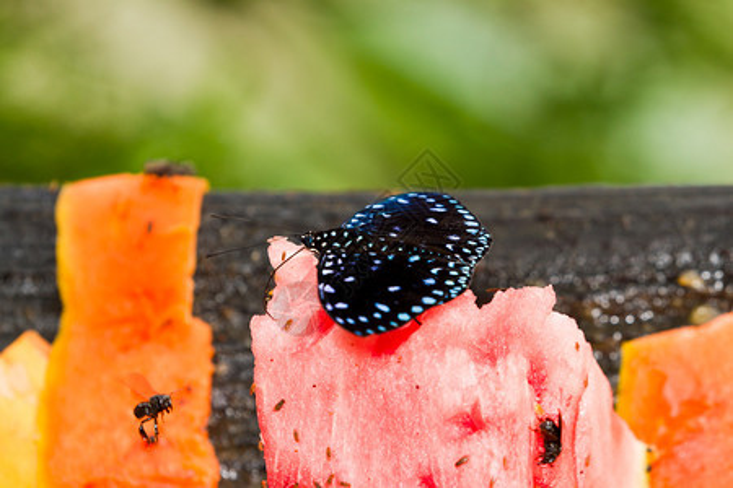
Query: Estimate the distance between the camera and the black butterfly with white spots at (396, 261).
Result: In this image, the depth of the black butterfly with white spots at (396, 261) is roughly 0.293 m.
